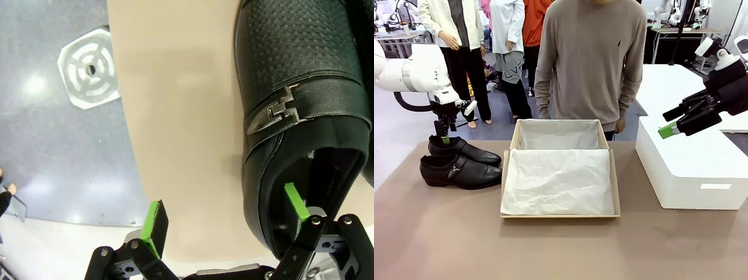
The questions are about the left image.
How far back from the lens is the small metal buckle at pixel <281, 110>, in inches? 4.2 in
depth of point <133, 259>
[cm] 8.6 cm
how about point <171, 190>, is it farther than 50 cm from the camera no
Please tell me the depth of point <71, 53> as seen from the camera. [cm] 62.1 cm
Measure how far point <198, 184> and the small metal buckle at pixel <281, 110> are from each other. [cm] 13.1 cm
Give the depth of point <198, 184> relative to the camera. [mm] 217 mm
